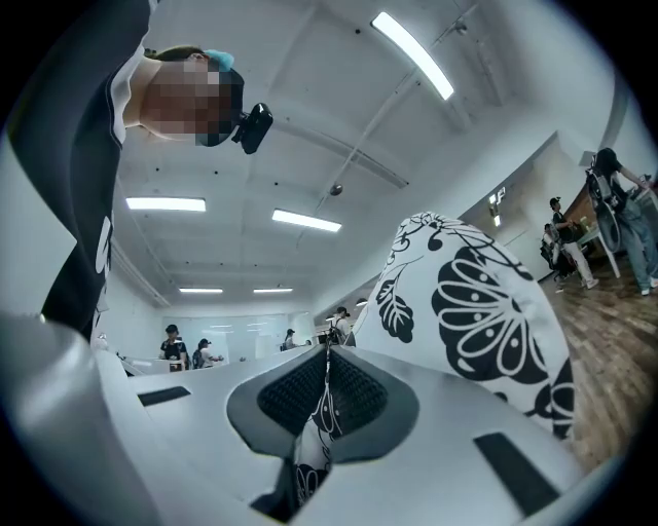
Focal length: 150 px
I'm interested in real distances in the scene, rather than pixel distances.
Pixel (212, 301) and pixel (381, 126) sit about 638 cm from each other.
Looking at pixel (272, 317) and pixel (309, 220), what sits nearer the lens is pixel (309, 220).
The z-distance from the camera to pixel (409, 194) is 272 cm.
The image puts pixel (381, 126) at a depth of 177 cm.
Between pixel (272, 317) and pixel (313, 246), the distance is 298 cm.
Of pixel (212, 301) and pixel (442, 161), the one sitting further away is pixel (212, 301).
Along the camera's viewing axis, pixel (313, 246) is 435 cm out.
